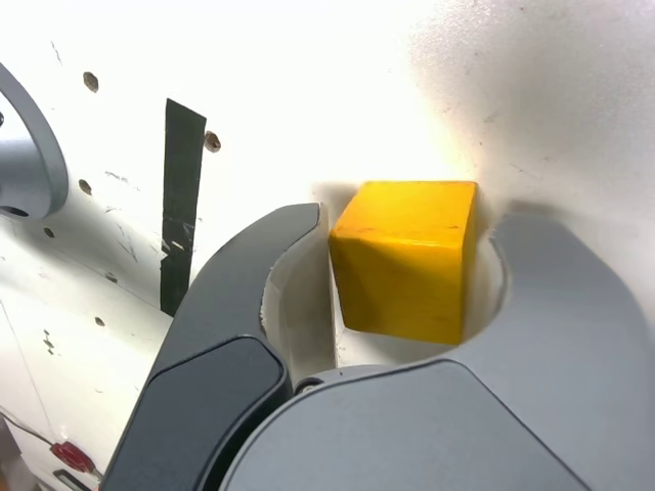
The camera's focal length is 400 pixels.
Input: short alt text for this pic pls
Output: Grey gripper around a yellow cube on a white surface
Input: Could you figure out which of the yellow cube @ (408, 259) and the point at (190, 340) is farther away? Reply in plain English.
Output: Between the yellow cube @ (408, 259) and the point at (190, 340), the one lying at greater depth is the yellow cube @ (408, 259).
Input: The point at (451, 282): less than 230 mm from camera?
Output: yes
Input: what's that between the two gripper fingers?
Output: It's a yellow-orange cube.
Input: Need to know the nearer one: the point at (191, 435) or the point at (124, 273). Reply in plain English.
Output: Of the point at (191, 435) and the point at (124, 273), the one in front from the camera's view is the point at (191, 435).
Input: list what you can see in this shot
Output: A yellow cube, grey gripper fingers, a dark tape-like strip, a rounded silver-grey part at the left edge, a small red item with a wire, and a white surface with holes.
